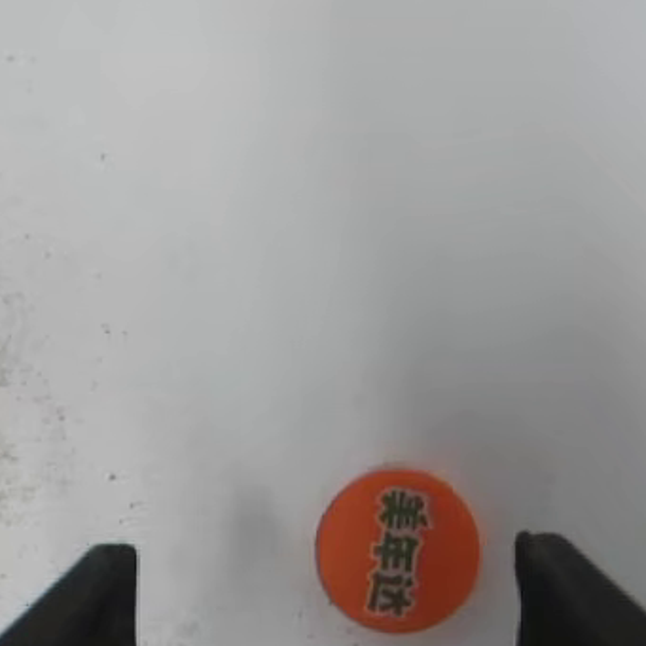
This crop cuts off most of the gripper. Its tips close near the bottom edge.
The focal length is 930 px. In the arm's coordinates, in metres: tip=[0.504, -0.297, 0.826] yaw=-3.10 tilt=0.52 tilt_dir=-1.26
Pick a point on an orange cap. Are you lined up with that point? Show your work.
Orange cap: at (396, 544)
Going straight down, the gripper lands at: (354, 585)
Offset right in the picture ≈ 0.007 m
Offset up in the picture ≈ 0.007 m
Picture right, in the arm's axes = (cos(yaw), sin(yaw)) = (cos(-3.10), sin(-3.10)) = (-0.999, -0.042)
Picture up, in the arm's axes = (-sin(yaw), cos(yaw)) = (0.042, -0.999)
Move = offset right × picture right + offset up × picture up = 0.007 × (-0.999, -0.042) + 0.007 × (0.042, -0.999) = (-0.007, -0.007) m
Target = tip + move = (0.504, -0.297) + (-0.007, -0.007) = (0.497, -0.304) m
Distance to move = √((-0.007)² + (-0.007)²) = 0.010 m
Lined up (within 0.02 m)? 0.010 < 0.02, so yes
